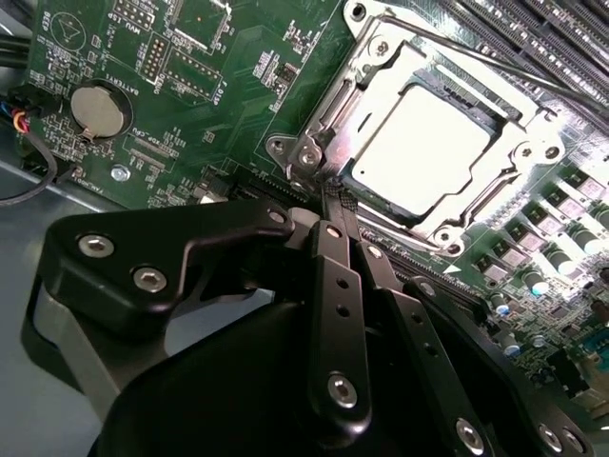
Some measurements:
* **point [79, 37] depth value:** 5.3 inches
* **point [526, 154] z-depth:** 5.7 inches
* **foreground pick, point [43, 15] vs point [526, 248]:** point [43, 15]
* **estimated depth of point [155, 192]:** 6.6 inches
